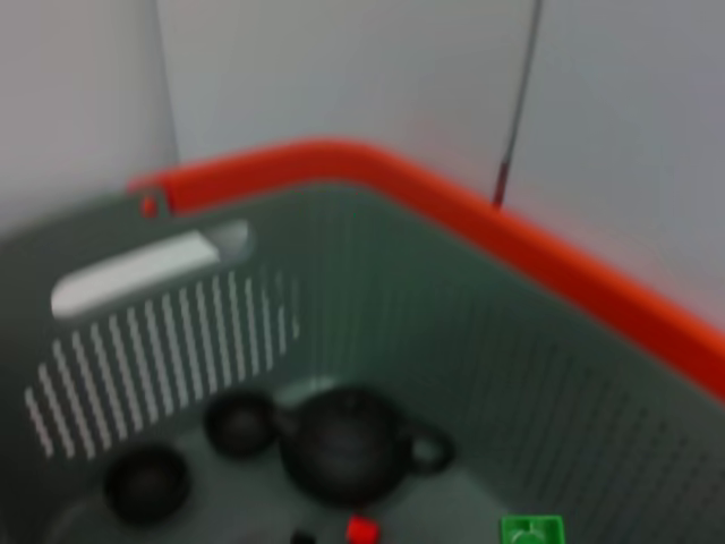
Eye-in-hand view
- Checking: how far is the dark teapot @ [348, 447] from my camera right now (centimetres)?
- 40.8cm
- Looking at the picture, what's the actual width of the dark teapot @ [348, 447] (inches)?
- 3.1in
